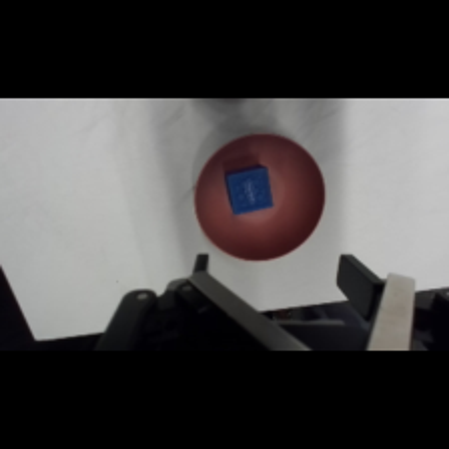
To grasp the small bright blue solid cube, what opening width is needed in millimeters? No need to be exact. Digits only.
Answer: 60
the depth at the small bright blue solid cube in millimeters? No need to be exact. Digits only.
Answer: 349
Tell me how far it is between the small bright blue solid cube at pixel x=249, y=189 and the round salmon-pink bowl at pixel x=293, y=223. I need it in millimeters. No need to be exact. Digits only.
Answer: 86
